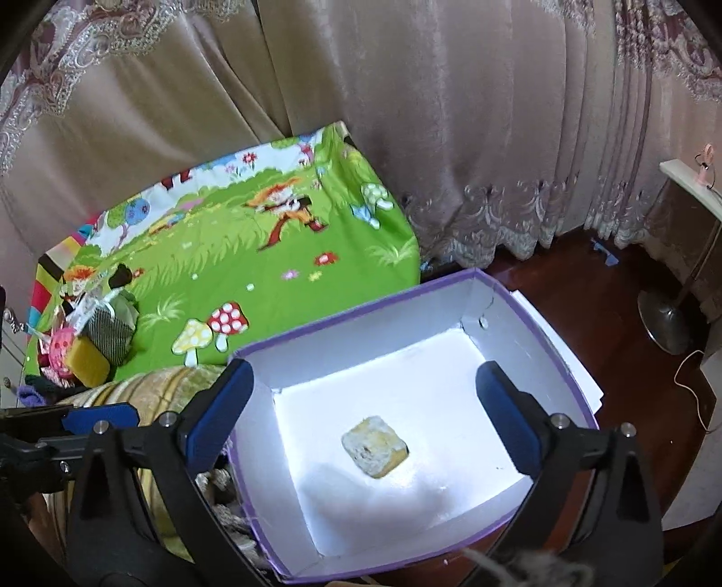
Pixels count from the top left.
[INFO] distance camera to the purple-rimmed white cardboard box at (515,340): 281 mm
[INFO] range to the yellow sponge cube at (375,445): 264 mm
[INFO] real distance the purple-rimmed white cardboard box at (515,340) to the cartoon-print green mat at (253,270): 350 mm
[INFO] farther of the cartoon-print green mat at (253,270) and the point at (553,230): the point at (553,230)
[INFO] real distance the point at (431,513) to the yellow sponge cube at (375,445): 105 mm
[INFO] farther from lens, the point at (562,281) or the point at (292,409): the point at (562,281)
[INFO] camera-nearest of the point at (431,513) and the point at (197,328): the point at (431,513)
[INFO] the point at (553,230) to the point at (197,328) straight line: 1282 mm
